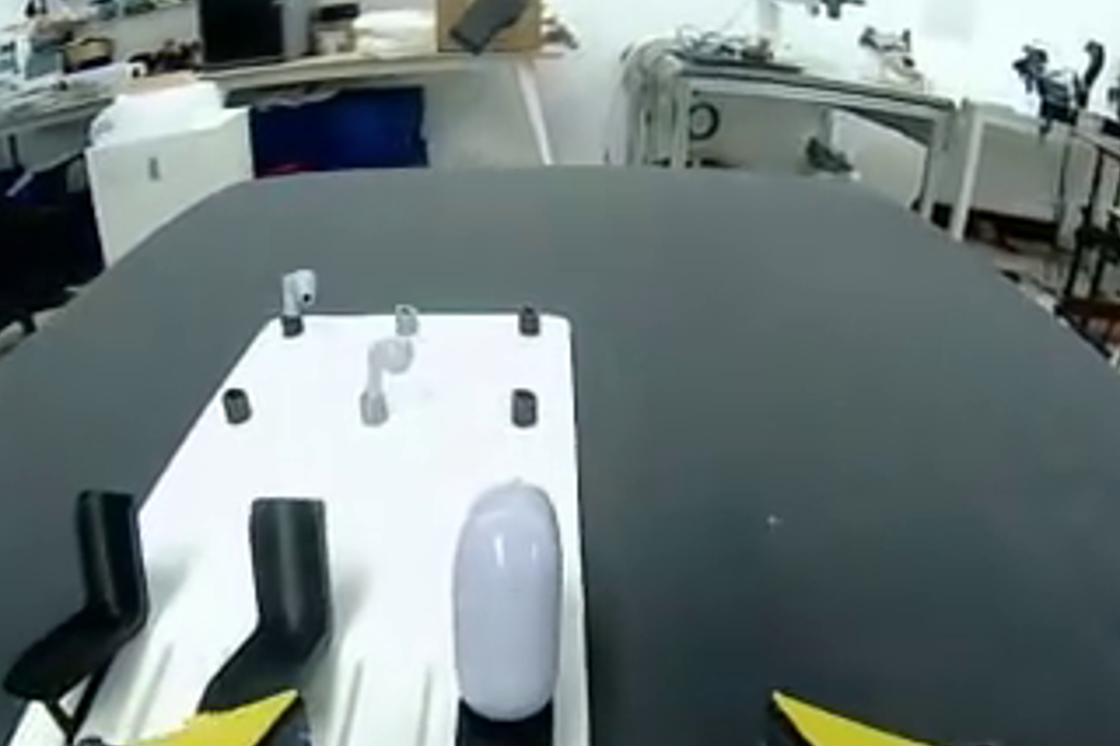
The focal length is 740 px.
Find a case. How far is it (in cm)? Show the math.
Location: (502, 593)
Edges: (453, 609), (561, 609)
Size in the image = 561 - 453 = 108 px
Actual size ~ 2.2 cm
Depth = focal length * actual size / size in the image = 740 * 2.2 / 108 = 15.1 cm
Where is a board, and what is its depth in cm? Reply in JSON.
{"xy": [393, 604], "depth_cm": 21.0}
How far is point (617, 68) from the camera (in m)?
2.723
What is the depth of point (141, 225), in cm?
196.2
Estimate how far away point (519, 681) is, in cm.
14.6
